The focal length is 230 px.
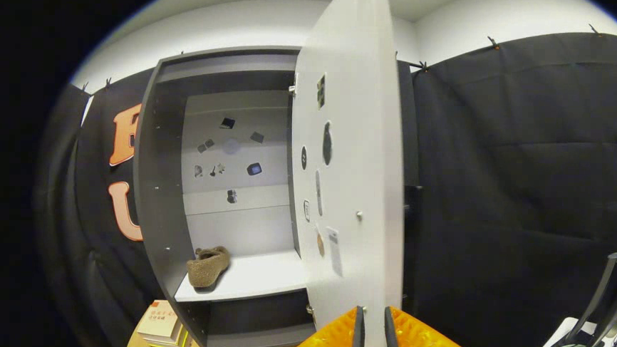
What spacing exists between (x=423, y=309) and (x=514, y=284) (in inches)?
23.66

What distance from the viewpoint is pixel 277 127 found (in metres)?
0.781

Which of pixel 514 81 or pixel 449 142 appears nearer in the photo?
pixel 514 81

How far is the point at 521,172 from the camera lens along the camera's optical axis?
59.6 cm

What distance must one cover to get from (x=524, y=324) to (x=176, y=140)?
58.96 inches

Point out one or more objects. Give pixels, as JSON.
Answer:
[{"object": "shoe cabinet", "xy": [156, 182]}, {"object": "white cabinet door", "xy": [348, 160]}]

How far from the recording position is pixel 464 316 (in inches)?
28.60

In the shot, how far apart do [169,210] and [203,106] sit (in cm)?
39.8

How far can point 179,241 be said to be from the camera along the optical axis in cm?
57.0

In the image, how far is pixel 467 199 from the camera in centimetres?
82.2

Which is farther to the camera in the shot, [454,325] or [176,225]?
[454,325]

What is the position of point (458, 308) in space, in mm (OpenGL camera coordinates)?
(698, -745, -771)

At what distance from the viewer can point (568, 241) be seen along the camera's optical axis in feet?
1.227

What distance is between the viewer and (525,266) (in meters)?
0.523

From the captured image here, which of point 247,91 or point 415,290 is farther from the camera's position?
point 415,290

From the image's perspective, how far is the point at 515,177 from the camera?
2.039ft

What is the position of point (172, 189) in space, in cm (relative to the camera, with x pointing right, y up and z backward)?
(-39.1, -2.9, -58.3)

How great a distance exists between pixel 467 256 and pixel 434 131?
0.696 meters
